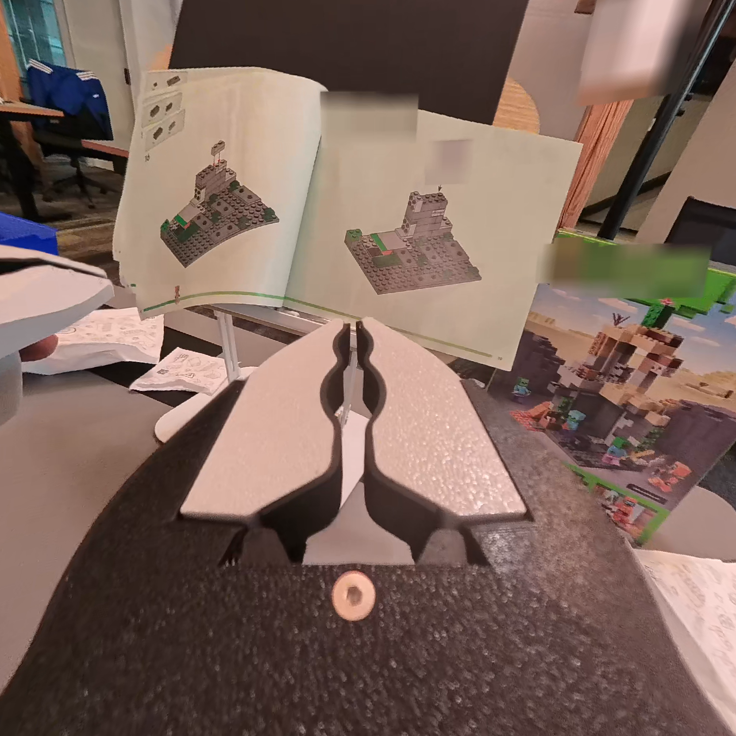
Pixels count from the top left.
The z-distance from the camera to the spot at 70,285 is 4.8 in.
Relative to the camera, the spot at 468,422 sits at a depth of 3.3 in.
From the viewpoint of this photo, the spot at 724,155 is 144.5 in away.
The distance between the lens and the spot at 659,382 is 12.5 in.
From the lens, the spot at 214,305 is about 12.0 in away.
